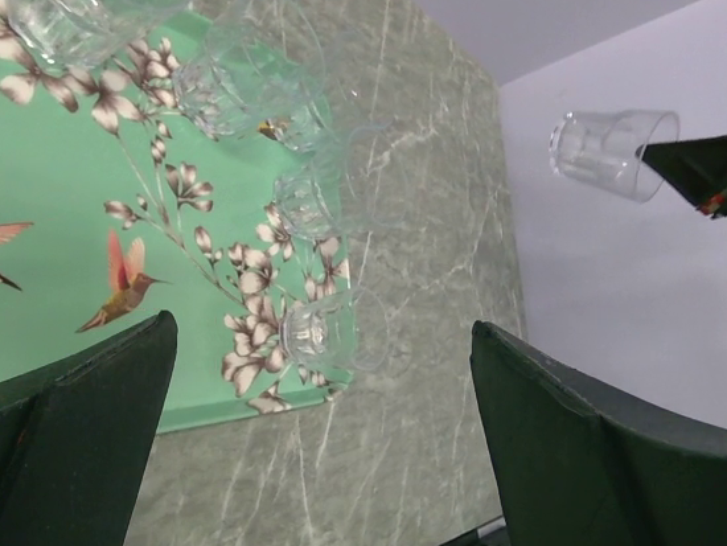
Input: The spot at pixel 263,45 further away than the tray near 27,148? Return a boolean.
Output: True
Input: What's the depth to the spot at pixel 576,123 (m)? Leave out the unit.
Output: 0.506
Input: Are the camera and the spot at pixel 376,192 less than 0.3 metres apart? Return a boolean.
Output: False
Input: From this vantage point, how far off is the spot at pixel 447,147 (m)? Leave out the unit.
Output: 0.738
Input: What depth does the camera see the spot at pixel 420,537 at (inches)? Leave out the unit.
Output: 20.9
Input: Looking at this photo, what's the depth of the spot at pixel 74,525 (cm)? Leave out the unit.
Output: 9.4
